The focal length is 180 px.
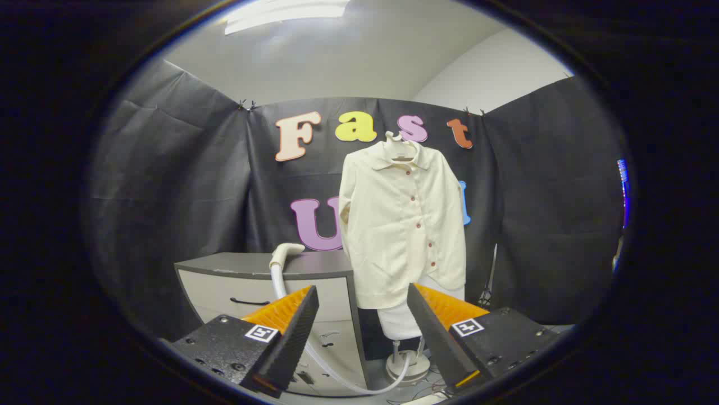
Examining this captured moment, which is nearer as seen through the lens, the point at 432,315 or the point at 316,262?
the point at 432,315

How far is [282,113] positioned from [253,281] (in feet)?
3.359

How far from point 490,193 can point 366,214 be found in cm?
90.8

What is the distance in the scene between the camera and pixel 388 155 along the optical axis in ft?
1.932

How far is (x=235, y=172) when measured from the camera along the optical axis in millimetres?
752

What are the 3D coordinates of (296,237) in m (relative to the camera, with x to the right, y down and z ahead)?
(-0.325, 0.155, 0.850)

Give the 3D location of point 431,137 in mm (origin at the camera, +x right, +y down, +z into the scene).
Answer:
(428, -515, 1007)

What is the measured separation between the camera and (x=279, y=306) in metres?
0.101

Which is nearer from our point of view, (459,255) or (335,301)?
(335,301)

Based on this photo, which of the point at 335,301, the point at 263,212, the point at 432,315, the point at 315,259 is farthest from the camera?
the point at 263,212

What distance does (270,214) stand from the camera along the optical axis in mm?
805

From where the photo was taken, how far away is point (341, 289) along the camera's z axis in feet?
1.215

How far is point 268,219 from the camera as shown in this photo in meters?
0.797

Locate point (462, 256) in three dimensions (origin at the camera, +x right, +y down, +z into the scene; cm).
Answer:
(33.5, 18.0, 53.6)

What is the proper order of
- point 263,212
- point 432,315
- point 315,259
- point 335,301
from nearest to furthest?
point 432,315, point 335,301, point 315,259, point 263,212

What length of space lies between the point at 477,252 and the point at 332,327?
976mm

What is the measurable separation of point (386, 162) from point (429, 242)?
32.2 cm

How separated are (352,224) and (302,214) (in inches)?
15.68

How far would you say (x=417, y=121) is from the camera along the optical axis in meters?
1.003

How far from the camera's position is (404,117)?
991mm

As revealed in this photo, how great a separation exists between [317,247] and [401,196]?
20.33 inches

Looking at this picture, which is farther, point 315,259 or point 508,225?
point 508,225

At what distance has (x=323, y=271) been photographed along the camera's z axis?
0.374 metres
